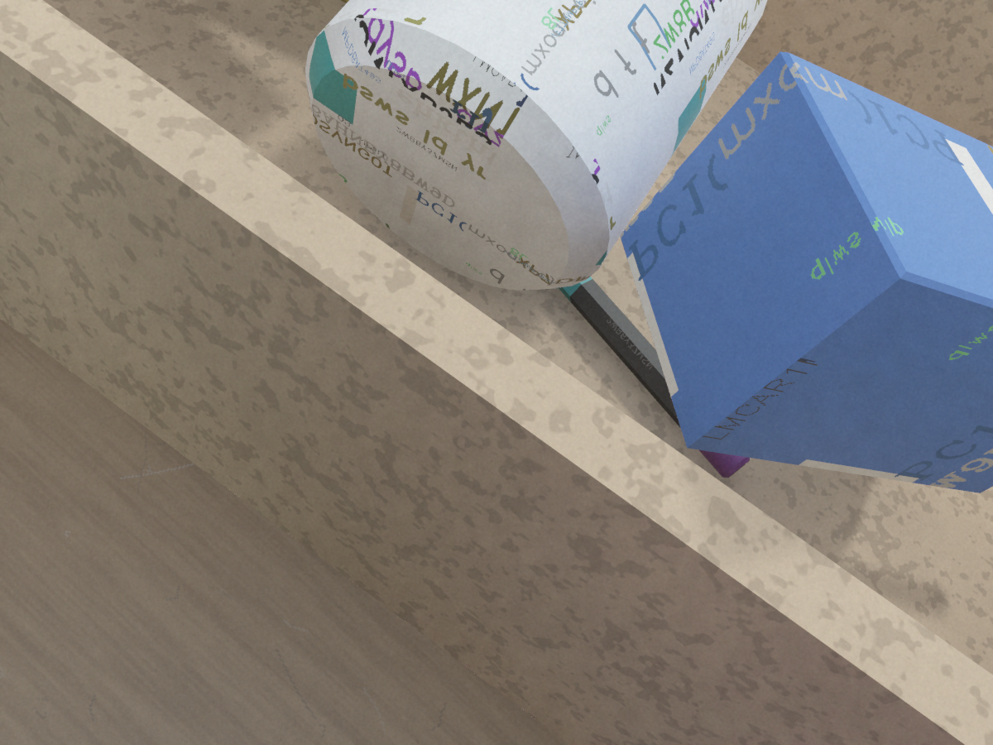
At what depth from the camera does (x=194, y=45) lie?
9.65 inches

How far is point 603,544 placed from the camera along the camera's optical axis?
128 millimetres

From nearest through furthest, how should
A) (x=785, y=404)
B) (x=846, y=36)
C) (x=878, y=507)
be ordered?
(x=785, y=404)
(x=878, y=507)
(x=846, y=36)

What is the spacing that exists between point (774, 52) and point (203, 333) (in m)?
0.254

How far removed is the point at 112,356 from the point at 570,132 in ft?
0.314

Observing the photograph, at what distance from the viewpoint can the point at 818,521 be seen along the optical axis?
0.223 metres

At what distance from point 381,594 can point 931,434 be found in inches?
4.20

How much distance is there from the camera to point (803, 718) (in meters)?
0.130

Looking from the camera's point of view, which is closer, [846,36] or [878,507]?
[878,507]

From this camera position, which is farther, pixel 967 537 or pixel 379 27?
pixel 967 537

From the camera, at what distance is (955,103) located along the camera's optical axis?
0.304m

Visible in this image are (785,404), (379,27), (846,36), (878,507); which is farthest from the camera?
(846,36)

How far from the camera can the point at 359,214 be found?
230mm

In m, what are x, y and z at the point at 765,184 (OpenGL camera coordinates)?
(0.043, 0.030, -0.145)

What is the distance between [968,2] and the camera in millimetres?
284

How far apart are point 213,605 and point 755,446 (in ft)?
0.338

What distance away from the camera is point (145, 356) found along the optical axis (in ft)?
0.539

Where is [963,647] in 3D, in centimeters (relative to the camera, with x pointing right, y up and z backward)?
(11.1, -6.6, -21.6)

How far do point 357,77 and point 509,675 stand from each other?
11.8cm

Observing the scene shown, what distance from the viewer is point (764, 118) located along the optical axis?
5.82 inches

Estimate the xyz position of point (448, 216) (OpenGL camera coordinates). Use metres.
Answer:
(-0.011, 0.035, -0.202)

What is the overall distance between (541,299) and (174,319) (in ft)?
0.351

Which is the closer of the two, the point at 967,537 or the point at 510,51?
the point at 510,51
